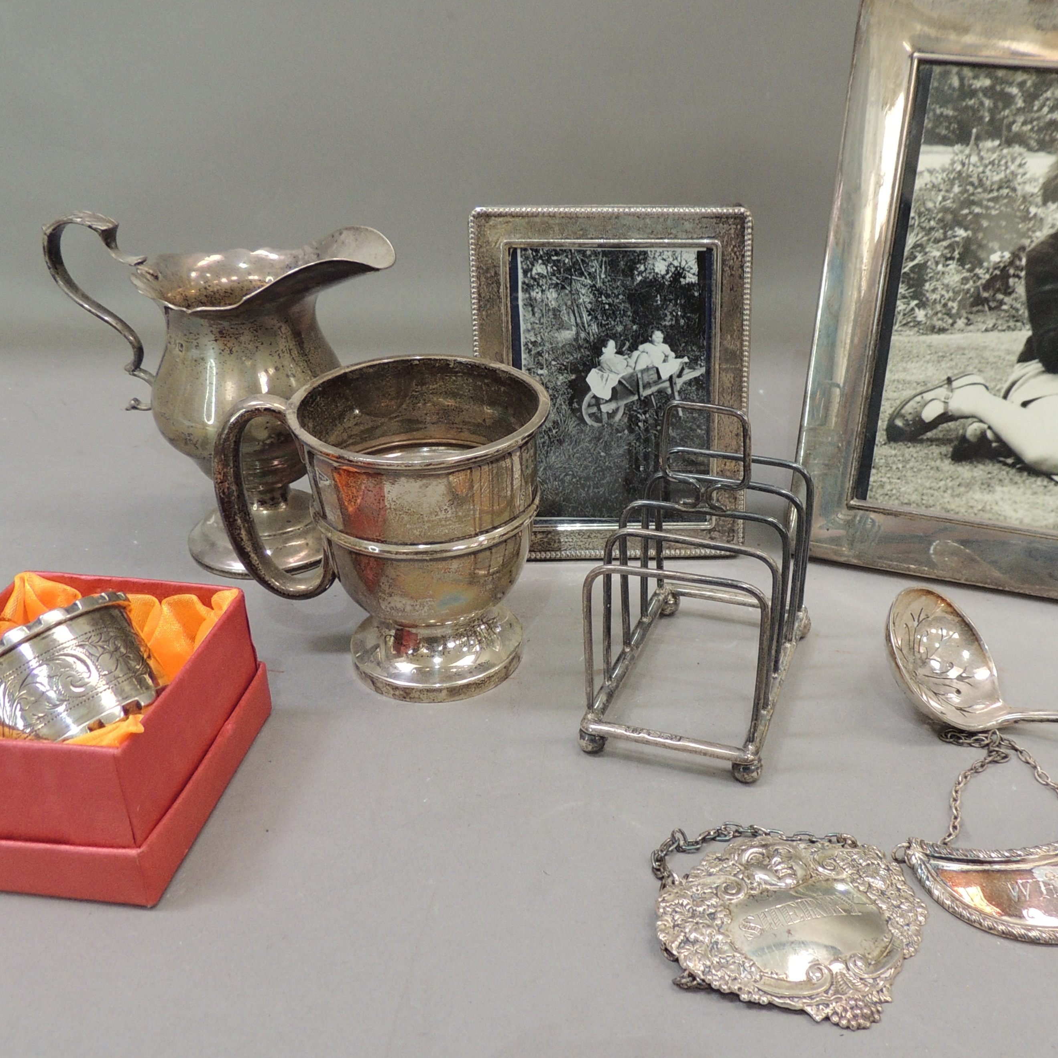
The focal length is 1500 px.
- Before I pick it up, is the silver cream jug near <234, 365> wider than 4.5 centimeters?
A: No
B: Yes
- B
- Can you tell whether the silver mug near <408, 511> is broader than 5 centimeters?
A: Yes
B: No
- A
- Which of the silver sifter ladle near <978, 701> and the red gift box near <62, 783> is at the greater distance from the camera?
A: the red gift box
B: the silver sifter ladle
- B
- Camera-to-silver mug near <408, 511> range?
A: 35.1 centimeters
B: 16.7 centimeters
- A
